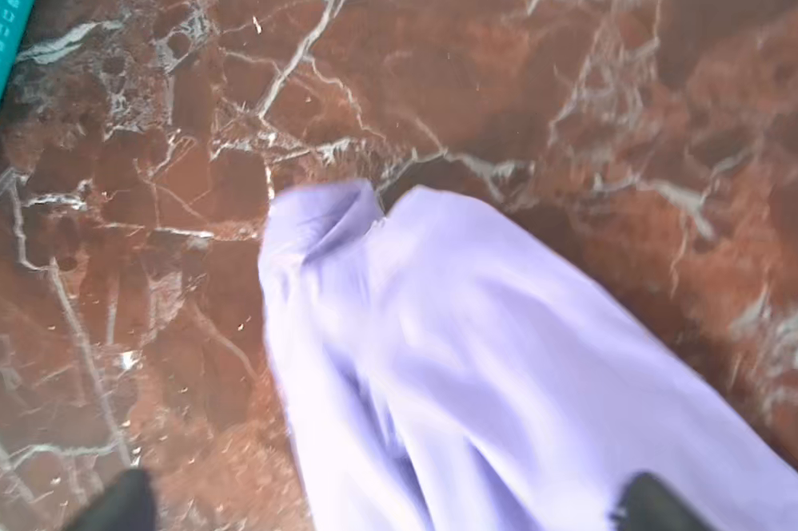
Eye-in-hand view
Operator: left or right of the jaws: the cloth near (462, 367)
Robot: right
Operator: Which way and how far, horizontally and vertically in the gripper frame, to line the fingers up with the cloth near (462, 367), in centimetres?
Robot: right by 3.6, then down by 7.4
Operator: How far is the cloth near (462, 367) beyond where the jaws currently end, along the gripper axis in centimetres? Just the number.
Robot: 10.5
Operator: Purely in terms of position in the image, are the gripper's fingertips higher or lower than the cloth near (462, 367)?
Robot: lower
